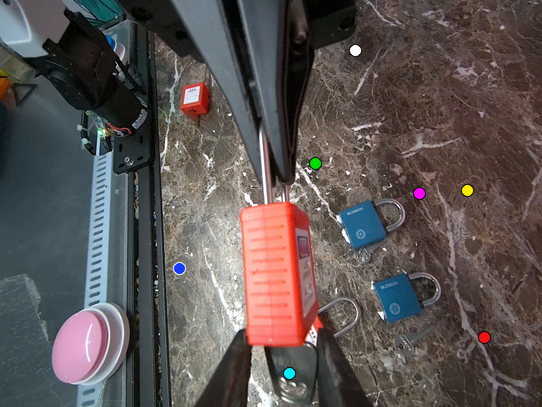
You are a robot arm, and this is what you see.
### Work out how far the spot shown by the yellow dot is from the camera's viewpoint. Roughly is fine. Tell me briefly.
25 centimetres from the camera.

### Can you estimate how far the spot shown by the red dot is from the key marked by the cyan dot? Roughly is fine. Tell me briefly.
About 24 centimetres.

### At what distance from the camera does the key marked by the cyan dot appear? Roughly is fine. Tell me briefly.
9 centimetres from the camera.

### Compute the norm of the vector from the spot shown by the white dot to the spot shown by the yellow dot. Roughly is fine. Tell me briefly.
Around 25 centimetres, point to point.

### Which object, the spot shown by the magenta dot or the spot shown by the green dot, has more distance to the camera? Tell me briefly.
The spot shown by the green dot is the more distant one.

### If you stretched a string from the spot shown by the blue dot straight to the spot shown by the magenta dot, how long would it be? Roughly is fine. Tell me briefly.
Straight line: 32 centimetres.

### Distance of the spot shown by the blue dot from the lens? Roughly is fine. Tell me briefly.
Its depth is about 32 centimetres.

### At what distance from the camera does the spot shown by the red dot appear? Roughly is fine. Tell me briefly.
Looks like 21 centimetres.

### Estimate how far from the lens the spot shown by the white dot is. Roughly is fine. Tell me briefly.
I'd say 36 centimetres.

